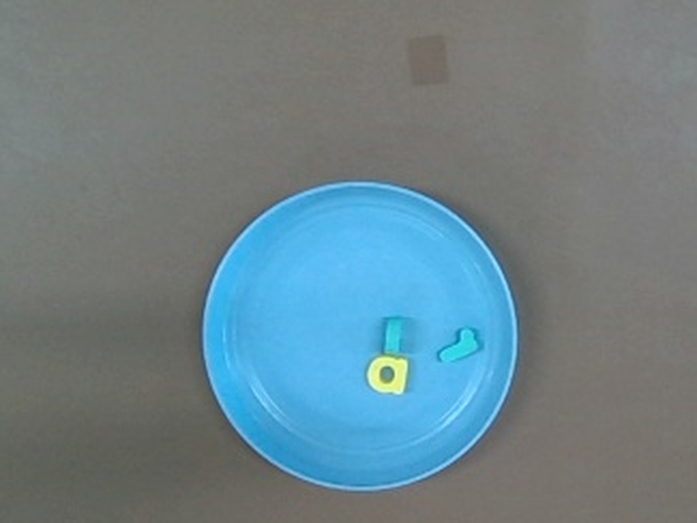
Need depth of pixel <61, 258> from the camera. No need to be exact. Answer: 0.57m.
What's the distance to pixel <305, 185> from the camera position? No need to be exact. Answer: 0.54m.
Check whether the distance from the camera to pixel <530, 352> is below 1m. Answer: Yes.
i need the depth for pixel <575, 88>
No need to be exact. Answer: 0.52m.
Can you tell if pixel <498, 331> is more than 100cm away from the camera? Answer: No.
